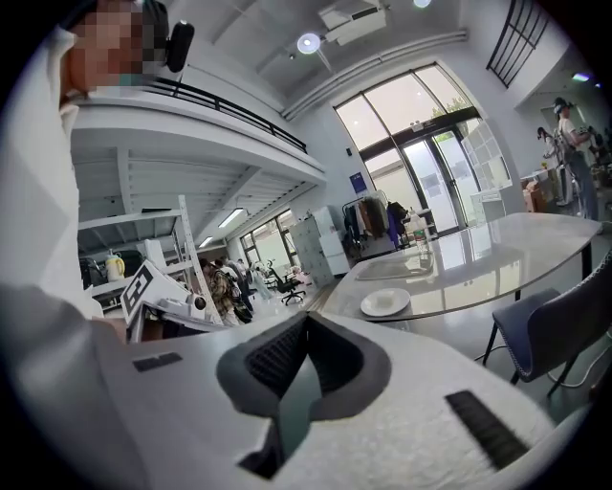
### Camera-wise, pixel (x=302, y=143) or pixel (x=197, y=243), which is closer?
Pixel (x=302, y=143) is closest.

### Estimate how far from the lens pixel (x=420, y=271) is.
48 cm, roughly.

### Where along the depth axis is pixel (x=359, y=190), counting from the camera?
Roughly 327 cm from the viewpoint.

### From the camera's viewpoint, is pixel (x=394, y=118) closer in than pixel (x=299, y=138)? (yes/no)
yes

